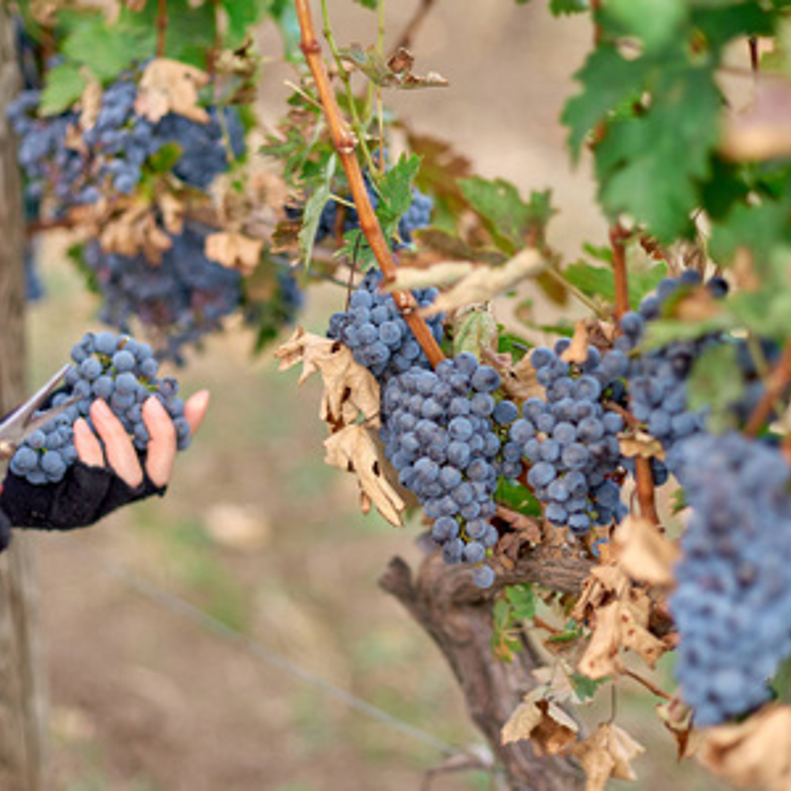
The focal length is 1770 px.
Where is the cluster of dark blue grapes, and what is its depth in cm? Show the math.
Pixel: (117, 146)
Endpoints: (19, 148), (243, 141)
Size in the image = √((243 - 19)² + (148 - 141)²) = 224 px
Physical size ≈ 19.7 cm
Distance from the camera = focal length · physical size / size in the image = 1770 · 19.7 / 224 = 155.7 cm
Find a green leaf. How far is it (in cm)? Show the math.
Pixel: (663, 154)
Endpoints: (636, 217), (700, 67)
Size in the image = √((700 - 636)² + (217 - 67)²) = 163 px
Physical size ≈ 8.5 cm
Distance from the camera = focal length · physical size / size in the image = 1770 · 8.5 / 163 = 92.3 cm
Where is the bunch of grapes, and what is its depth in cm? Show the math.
Pixel: (747, 568)
Endpoints: (721, 721), (768, 446)
Size in the image = √((768 - 721)² + (721 - 446)²) = 279 px
Physical size ≈ 14.0 cm
Distance from the camera = focal length · physical size / size in the image = 1770 · 14.0 / 279 = 88.8 cm
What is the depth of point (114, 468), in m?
1.186
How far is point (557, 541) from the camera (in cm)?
117.4
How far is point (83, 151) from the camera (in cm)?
154.9
